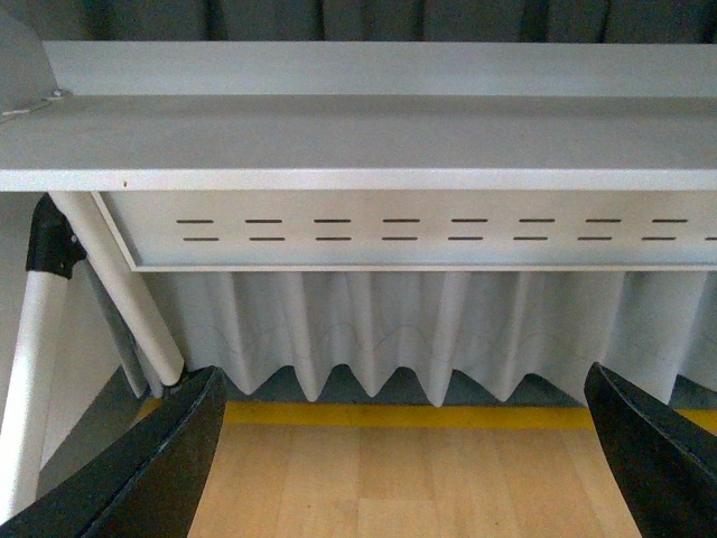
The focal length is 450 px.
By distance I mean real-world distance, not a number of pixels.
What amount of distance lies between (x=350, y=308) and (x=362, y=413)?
260mm

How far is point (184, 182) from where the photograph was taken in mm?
377

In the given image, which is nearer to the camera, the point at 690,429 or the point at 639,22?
the point at 690,429

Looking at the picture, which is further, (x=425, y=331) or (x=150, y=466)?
(x=425, y=331)

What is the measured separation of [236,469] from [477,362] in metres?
0.446

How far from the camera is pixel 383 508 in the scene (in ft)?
2.236

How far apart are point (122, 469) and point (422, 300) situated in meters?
0.636

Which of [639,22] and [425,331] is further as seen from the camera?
[425,331]

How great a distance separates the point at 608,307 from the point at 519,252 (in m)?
0.188

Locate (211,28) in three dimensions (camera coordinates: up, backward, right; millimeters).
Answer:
(309, -554, -184)

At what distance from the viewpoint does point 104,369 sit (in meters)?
0.683

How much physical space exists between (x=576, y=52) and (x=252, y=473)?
0.750 m

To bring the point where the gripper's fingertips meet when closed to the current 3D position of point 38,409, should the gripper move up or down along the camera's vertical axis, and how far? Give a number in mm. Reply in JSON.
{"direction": "down", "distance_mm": 121}

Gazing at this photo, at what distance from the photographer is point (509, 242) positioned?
585mm

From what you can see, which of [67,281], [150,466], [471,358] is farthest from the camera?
[471,358]

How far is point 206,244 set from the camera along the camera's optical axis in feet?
1.894

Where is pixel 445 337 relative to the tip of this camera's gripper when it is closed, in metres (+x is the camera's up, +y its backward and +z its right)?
(-0.075, -0.594, 0.127)

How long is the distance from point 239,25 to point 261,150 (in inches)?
9.71

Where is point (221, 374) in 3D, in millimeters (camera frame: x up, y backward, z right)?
(-22, -98, -30)

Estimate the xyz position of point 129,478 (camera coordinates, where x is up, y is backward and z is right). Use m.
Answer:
(-0.030, -0.067, -0.034)

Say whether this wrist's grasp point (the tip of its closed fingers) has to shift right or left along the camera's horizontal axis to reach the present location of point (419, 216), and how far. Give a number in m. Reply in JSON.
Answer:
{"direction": "right", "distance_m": 0.068}

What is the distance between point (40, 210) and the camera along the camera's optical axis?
51.3cm

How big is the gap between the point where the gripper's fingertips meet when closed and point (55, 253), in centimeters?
54.1

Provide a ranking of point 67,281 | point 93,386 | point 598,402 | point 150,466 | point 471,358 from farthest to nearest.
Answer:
point 471,358
point 93,386
point 67,281
point 598,402
point 150,466

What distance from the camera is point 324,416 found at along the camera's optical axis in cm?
85.2

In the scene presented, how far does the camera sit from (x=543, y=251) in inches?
23.56

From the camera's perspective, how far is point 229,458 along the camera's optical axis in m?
0.769
